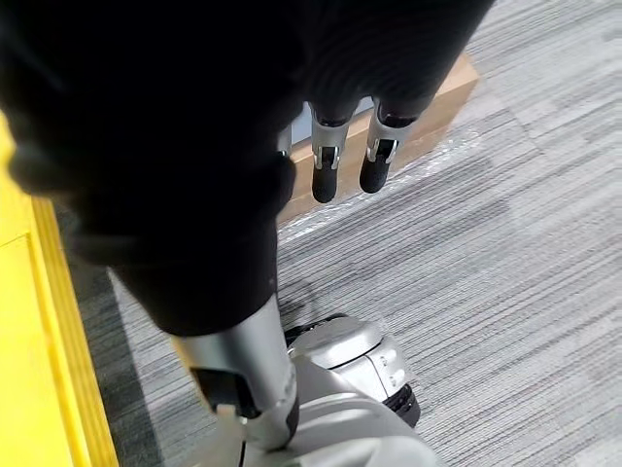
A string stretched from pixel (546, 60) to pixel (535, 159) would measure 25.2 cm.
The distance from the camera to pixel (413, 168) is 60.3 cm.
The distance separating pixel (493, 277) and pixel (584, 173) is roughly 29.1 cm.
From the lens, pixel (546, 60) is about 64.6 cm away.
